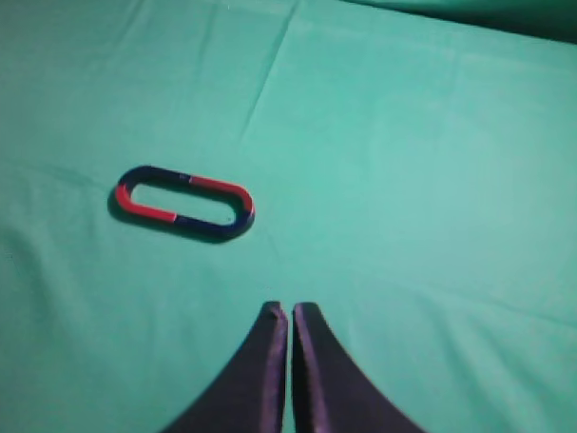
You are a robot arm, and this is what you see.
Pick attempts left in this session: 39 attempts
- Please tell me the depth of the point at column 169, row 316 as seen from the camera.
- approx. 51.0 centimetres
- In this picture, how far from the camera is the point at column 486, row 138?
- approx. 57.2 centimetres
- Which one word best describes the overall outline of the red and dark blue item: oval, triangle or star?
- Oval
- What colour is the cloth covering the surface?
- Green, slightly bluish
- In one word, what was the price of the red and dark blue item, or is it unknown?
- Unknown
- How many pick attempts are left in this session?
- There are 39 attempts left in this session.
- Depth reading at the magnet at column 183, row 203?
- approx. 56.9 centimetres
